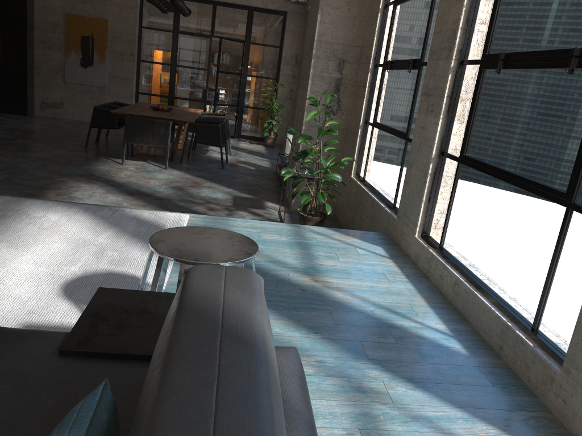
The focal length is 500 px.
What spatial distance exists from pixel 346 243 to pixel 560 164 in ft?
6.16

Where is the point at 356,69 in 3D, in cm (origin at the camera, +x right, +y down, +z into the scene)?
(79, -181, 614)

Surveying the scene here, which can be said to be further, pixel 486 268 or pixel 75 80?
pixel 75 80

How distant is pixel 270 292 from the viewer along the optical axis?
2.86 meters

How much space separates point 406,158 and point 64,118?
10.1 meters

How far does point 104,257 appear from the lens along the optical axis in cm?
301

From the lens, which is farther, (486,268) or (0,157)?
(0,157)

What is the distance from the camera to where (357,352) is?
7.70 feet

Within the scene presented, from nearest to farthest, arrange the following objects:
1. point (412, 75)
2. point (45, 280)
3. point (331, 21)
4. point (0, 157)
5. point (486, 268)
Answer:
point (45, 280), point (486, 268), point (412, 75), point (331, 21), point (0, 157)

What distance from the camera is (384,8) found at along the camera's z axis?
17.7 feet

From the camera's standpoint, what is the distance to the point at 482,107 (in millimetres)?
3080

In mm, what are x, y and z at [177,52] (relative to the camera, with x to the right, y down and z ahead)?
(-2715, -3948, 12010)

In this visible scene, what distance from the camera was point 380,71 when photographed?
5.39 m

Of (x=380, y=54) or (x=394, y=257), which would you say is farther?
(x=380, y=54)

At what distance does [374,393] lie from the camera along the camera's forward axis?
2048 millimetres

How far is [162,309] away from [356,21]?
17.1 feet

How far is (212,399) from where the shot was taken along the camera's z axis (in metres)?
0.78

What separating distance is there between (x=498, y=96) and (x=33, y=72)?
11526mm

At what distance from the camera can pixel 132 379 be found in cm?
132

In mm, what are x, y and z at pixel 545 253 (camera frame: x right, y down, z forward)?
(1185, 165, 2348)

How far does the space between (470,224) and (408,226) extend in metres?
0.86

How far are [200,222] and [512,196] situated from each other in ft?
7.52

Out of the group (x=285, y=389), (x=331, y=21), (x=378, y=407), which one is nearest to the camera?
(x=285, y=389)
